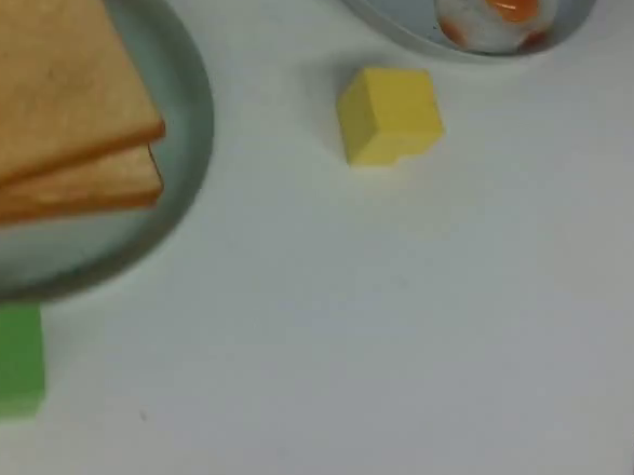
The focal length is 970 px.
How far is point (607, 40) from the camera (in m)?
0.563
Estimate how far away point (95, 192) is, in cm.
38.4
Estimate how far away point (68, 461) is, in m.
0.354
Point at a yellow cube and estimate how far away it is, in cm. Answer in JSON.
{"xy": [389, 112], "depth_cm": 43.6}
